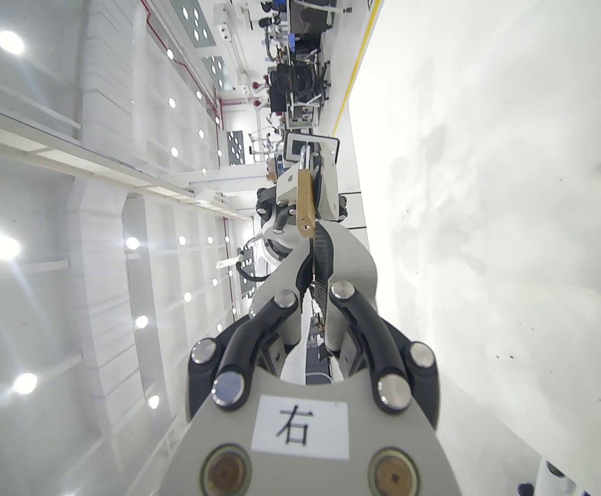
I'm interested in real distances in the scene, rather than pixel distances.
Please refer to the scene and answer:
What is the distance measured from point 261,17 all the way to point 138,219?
4.066 m

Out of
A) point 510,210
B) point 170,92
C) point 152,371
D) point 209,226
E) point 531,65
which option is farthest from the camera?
point 209,226

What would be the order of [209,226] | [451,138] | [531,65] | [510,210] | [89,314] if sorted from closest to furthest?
[531,65], [510,210], [451,138], [89,314], [209,226]

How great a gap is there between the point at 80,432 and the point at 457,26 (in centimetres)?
453.9

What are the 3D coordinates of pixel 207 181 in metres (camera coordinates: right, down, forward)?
(-2.202, -1.229, 5.167)

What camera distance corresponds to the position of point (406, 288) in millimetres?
417

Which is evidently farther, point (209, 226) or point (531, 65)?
point (209, 226)

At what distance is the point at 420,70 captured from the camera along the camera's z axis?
284 mm

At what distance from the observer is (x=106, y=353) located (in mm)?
2942

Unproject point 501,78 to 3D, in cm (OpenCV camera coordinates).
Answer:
(16.9, -13.2, 17.7)

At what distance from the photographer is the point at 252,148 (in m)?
6.294

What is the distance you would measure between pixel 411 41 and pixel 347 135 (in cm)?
335.4

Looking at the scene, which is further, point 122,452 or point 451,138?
point 122,452

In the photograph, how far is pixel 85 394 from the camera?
8.395 feet

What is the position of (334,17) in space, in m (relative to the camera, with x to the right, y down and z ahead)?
(0.474, -3.242, 3.207)

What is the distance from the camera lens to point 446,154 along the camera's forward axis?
10.34 inches

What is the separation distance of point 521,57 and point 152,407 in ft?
17.616

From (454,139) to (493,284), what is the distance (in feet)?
0.533

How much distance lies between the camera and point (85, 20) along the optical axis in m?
3.016

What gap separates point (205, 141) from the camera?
6123mm

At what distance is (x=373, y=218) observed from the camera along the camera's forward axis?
0.537 meters

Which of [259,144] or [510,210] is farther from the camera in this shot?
[259,144]

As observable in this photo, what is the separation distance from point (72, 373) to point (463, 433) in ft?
13.318
